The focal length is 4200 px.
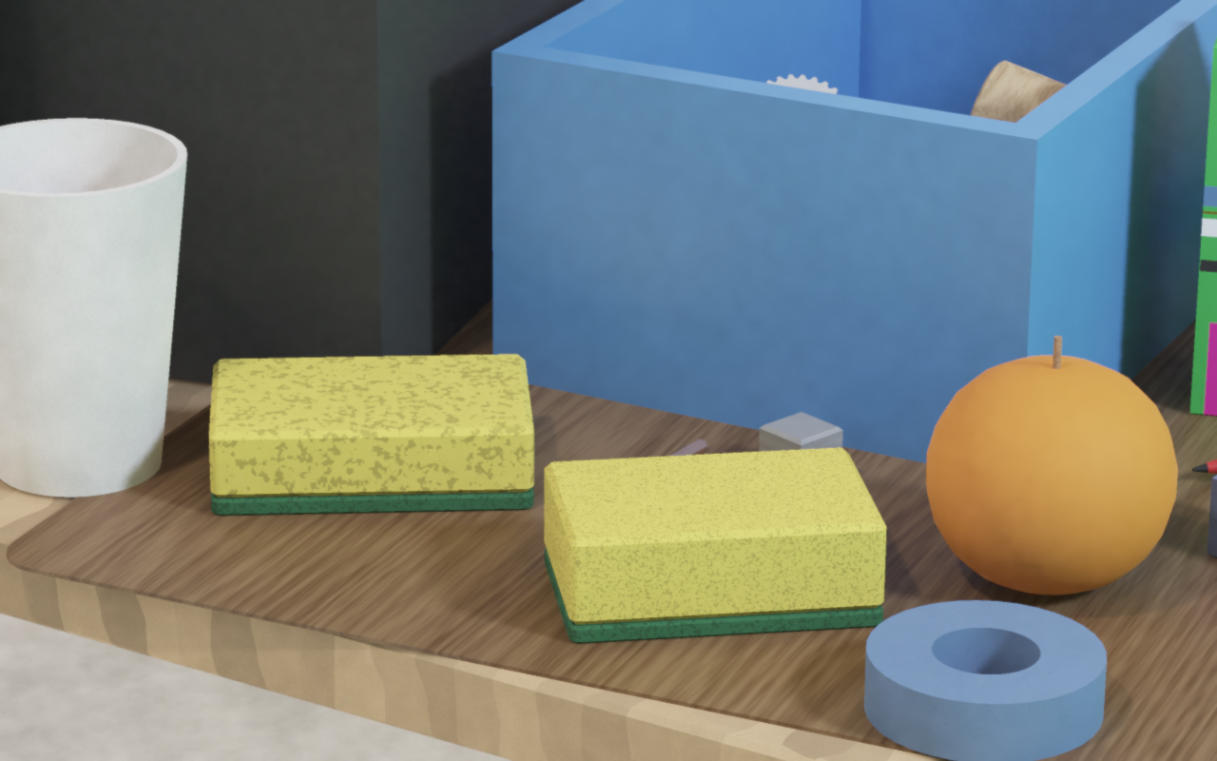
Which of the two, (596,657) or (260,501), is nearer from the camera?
(596,657)

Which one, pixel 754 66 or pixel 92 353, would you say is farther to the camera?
pixel 754 66

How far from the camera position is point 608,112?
4.669 feet

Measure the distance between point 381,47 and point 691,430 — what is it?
168 mm

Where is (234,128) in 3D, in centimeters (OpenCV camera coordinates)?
(-12.8, -8.6, 143.4)

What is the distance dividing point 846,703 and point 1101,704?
0.07 meters

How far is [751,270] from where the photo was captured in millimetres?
1418

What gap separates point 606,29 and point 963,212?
6.90 inches

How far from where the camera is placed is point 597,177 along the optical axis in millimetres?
1434

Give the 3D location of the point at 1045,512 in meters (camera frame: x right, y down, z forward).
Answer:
(0.133, 0.040, 1.273)

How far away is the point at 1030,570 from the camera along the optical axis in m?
1.29

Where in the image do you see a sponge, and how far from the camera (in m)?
[371,435], 1.358 m

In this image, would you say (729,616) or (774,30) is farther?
(774,30)

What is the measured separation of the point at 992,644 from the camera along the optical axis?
1.25 metres

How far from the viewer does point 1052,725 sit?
3.958 ft

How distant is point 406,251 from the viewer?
145.8 cm

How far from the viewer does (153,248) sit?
1354 mm

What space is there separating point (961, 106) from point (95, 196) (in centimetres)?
47.0
